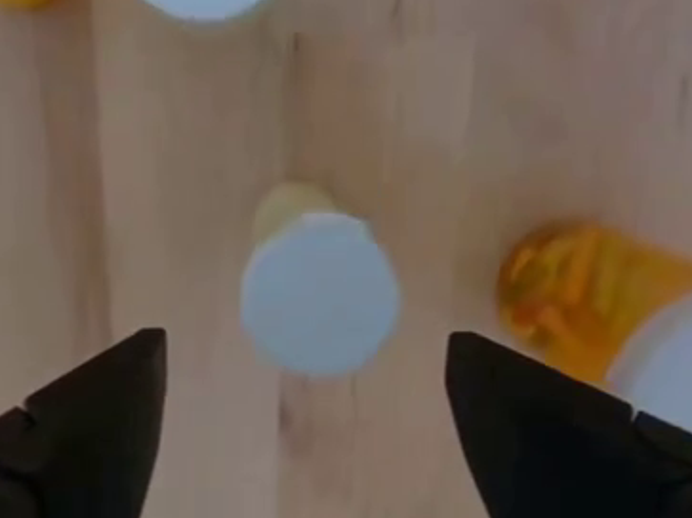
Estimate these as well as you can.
Point [403, 435] lies at roughly 0.183 meters from the camera.
The camera is separated from point [624, 299] by 0.136 meters.
Relative to the camera, point [254, 98] sits at a depth of 0.151 meters.
The distance from the camera to point [391, 80] is 0.156 meters.
The actual distance between point [403, 435] and point [307, 130] is close to 0.092 meters.
